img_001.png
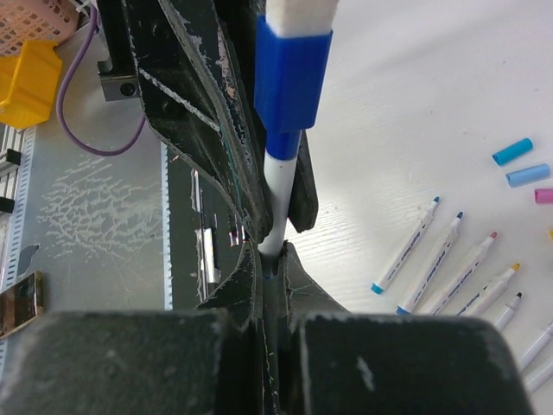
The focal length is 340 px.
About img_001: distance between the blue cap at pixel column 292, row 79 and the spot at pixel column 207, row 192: 39.4 cm
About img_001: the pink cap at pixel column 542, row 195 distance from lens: 28.6 cm
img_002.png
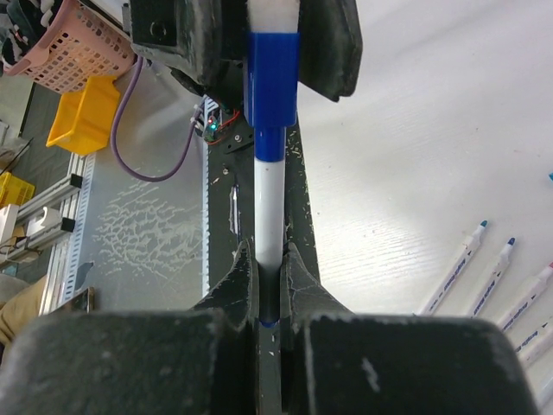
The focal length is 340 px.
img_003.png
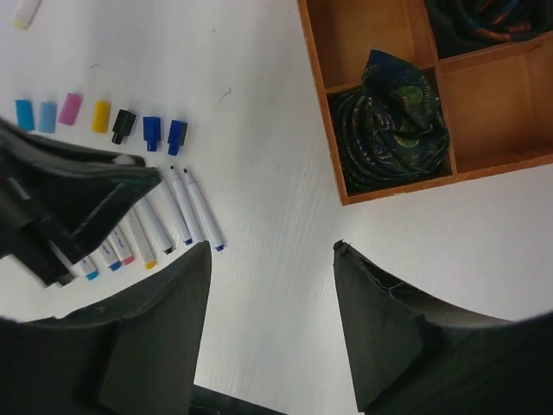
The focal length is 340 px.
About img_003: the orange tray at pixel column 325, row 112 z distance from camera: 25.8 cm
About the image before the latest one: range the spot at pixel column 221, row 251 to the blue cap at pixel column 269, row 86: 39.4 cm
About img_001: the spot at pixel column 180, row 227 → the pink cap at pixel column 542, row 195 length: 39.6 cm
